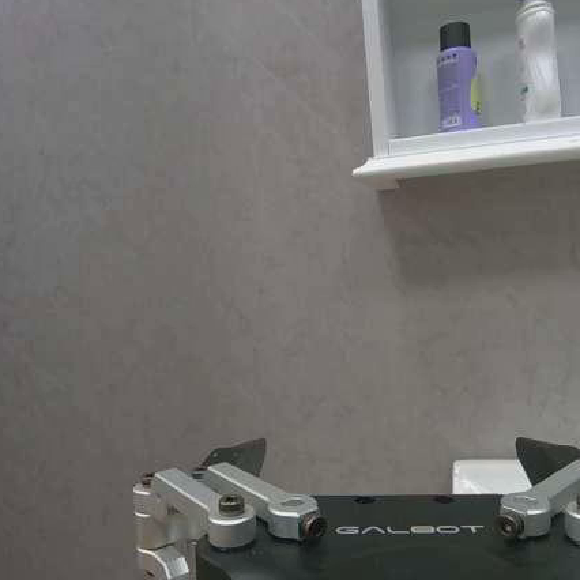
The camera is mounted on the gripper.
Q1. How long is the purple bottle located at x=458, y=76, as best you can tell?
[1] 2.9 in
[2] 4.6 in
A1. [2] 4.6 in

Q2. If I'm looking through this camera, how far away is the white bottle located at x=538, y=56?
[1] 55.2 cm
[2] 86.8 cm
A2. [1] 55.2 cm

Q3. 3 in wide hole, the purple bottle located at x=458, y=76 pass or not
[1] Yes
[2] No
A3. [1] Yes

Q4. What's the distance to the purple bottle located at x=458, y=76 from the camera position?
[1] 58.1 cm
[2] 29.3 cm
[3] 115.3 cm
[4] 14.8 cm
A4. [1] 58.1 cm

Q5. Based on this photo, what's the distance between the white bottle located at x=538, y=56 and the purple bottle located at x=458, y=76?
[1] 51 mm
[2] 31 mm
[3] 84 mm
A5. [3] 84 mm

